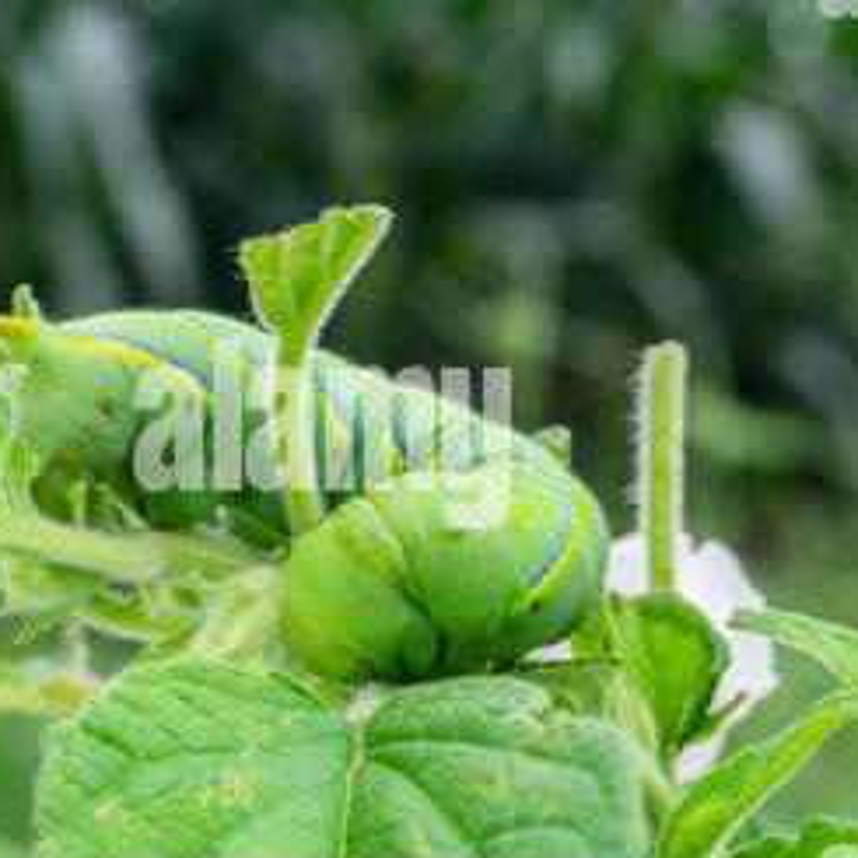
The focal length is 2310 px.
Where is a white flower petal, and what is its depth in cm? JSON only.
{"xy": [716, 604], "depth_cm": 23.1}
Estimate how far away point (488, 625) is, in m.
0.203
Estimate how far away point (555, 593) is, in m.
0.205
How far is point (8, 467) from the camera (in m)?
0.187
